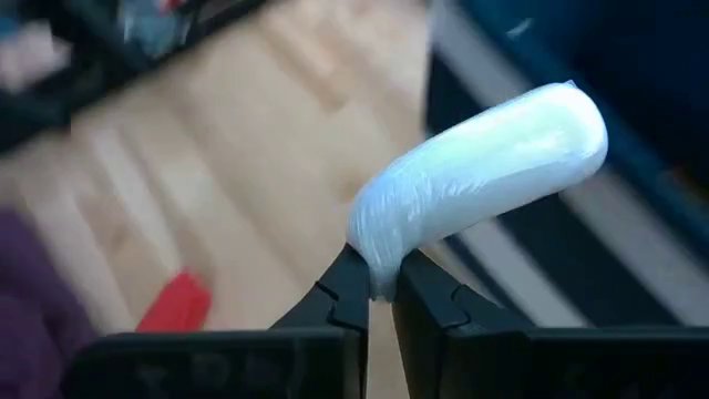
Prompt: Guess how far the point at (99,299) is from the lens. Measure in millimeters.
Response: 341 millimeters

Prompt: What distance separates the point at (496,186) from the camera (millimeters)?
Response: 88 millimeters

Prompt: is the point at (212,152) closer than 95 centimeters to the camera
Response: yes

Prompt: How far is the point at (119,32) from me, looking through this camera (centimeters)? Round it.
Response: 40 centimeters

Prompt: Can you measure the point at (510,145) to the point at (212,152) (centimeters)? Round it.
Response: 37 centimeters

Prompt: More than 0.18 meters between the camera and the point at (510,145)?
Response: no

